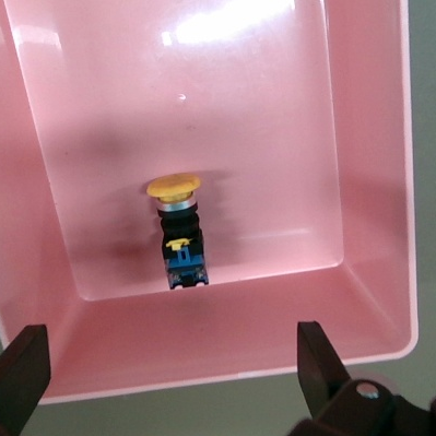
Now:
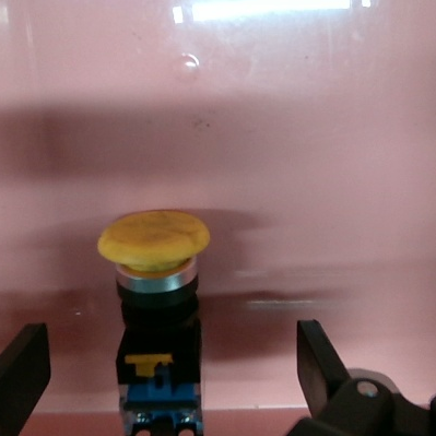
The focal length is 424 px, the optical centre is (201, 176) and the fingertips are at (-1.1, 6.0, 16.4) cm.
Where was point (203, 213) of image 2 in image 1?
[196, 173]
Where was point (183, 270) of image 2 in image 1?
[189, 199]
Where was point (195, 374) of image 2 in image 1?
[201, 251]
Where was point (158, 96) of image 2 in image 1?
[167, 116]
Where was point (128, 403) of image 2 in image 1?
[169, 269]
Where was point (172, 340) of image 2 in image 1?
[187, 234]
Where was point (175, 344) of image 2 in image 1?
[189, 236]
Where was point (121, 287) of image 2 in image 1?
[160, 211]
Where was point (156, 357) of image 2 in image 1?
[181, 240]
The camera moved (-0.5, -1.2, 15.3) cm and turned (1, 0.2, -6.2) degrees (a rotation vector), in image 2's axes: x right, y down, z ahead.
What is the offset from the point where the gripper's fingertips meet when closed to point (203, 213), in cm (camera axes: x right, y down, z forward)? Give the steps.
Match in image 1: (196, 173)
Lens distortion: small
Without the rotation = (196, 173) rotated by (-1, -0.2, 6.2) degrees = (194, 180)
Disparity in y = 180 − 213 = -33 px
Pixels from centre = 180 − 176 = 4 px
Depth = (focal length × move down − pixels from centre × move ahead) / disparity = (424 × (-1.2) − 4 × 15.3) / (-33) = (-508.8 − 61.2) / (-33) = -570 / (-33) = 17.3 cm
Right of the camera = (x − centre x) × depth / focal length = (203 − 201) × 17.3 / 424 = 0.1 cm
Down from the camera = (y − centre y) × depth / focal length = (213 − 176) × 17.3 / 424 = 1.5 cm
Offset = (right, down, depth) − fingertips = (0.1, 1.5, 17.3) − (-1.1, 6.0, 16.4) = (1.2, -4.5, 0.9) cm
Between the fingers? no
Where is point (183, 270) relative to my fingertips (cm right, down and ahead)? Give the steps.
Match in image 1: (189, 199)
Lens distortion: small
Without the rotation = (189, 199) rotated by (-1, -0.2, 6.2) degrees = (185, 205)
Disparity in y = 205 − 270 = -65 px
Pixels from centre = 205 − 176 = 29 px
Depth = (focal length × move down − pixels from centre × move ahead) / disparity = (424 × (-1.2) − 29 × 15.3) / (-65) = (-508.8 − 443.7) / (-65) = -952.5 / (-65) = 14.7 cm
Right of the camera = (x − centre x) × depth / focal length = (183 − 201) × 14.7 / 424 = -0.6 cm
Down from the camera = (y − centre y) × depth / focal length = (270 − 176) × 14.7 / 424 = 3.3 cm
Offset = (right, down, depth) − fingertips = (-0.6, 3.3, 14.7) − (-1.1, 6.0, 16.4) = (0.5, -2.7, -1.7) cm
Between the fingers? no
